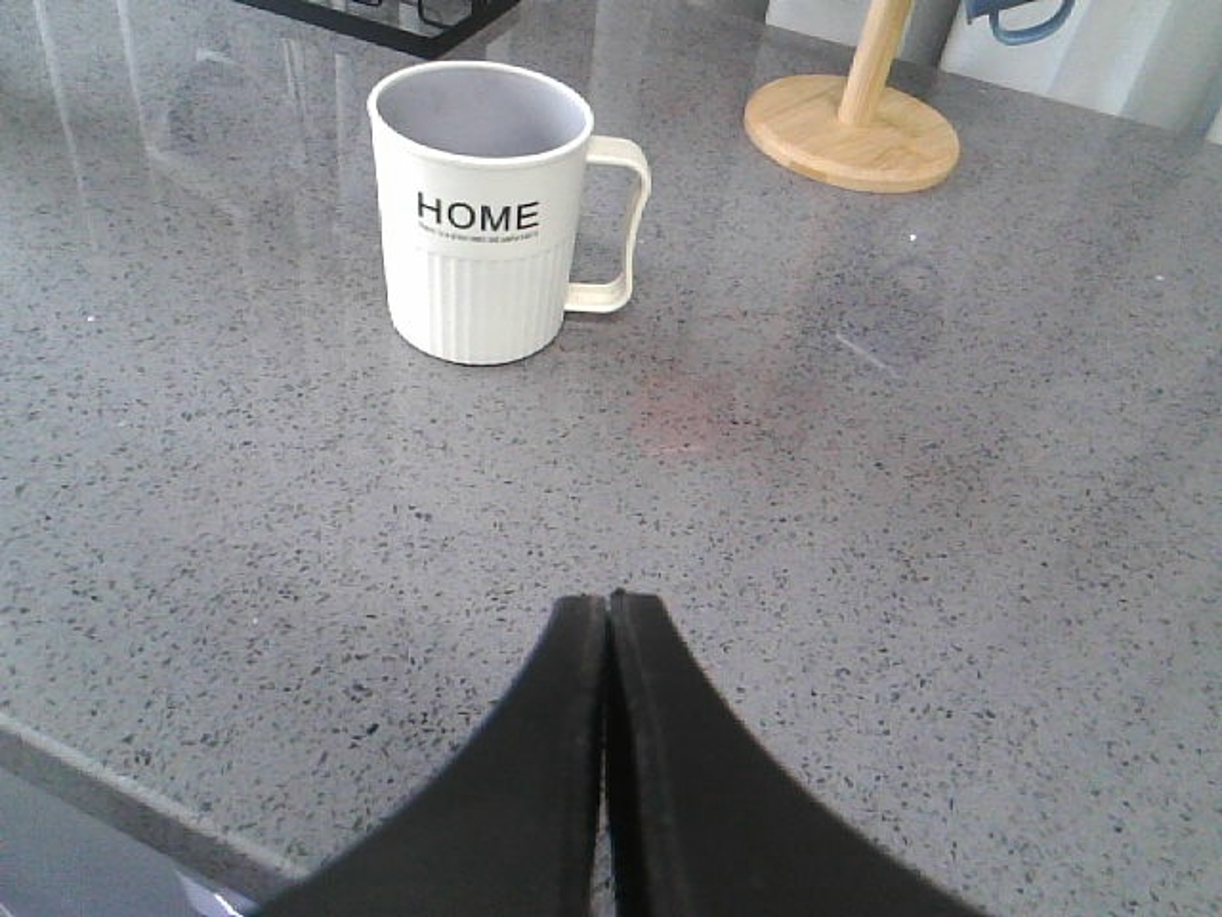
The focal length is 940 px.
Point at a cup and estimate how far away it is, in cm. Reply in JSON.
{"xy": [485, 144], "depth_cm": 41.0}
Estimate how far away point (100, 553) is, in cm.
30.5
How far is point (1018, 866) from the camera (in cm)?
26.2
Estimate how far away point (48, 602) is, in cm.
29.1
